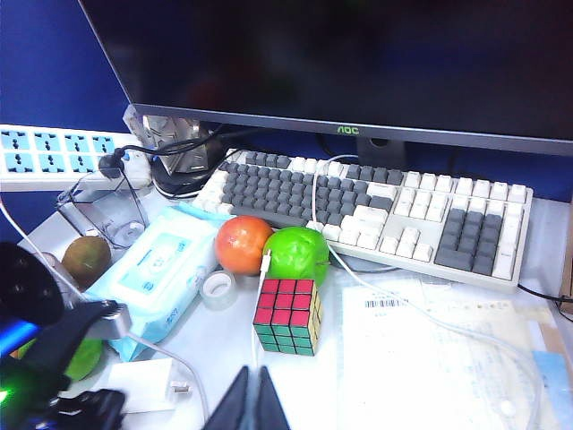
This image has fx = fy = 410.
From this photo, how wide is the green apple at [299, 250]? 0.077 meters.
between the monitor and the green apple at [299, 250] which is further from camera The green apple.
